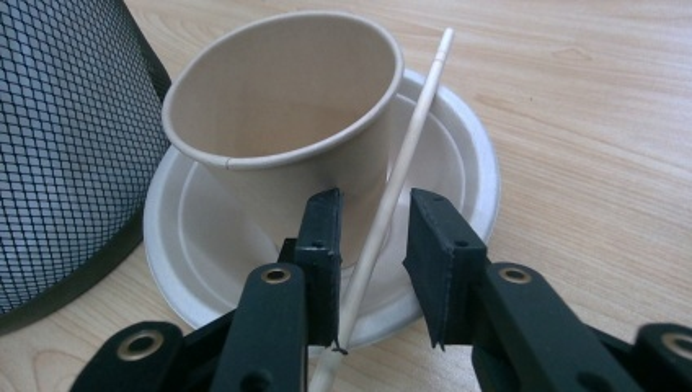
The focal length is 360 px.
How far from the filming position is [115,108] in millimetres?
162

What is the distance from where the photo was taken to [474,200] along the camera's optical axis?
134 mm

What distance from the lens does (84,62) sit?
145mm

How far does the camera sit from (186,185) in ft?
0.510

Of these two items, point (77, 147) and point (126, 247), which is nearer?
point (77, 147)

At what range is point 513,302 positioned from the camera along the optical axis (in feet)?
0.200

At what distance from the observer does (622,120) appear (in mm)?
183

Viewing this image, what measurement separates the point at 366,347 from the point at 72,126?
0.147 m

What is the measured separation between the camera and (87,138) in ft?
0.486

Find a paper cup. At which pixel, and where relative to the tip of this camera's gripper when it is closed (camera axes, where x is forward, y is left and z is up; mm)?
(286, 115), offset (40, 34, 41)

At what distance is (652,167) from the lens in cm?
16.5

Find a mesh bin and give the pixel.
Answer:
[66,138]

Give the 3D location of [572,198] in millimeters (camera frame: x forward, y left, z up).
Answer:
(163, -105, -1)

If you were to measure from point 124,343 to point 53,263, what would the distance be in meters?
0.133

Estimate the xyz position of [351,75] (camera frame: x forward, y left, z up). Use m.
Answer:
(0.137, -0.003, 0.046)

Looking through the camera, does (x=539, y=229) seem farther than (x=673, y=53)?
No

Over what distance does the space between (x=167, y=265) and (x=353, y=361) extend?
80mm

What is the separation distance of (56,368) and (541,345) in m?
0.194

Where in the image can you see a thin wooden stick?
[408,155]

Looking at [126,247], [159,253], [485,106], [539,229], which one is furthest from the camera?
[485,106]

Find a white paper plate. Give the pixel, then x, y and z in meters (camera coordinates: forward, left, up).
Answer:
[464,155], at (0.146, -0.049, 0.016)
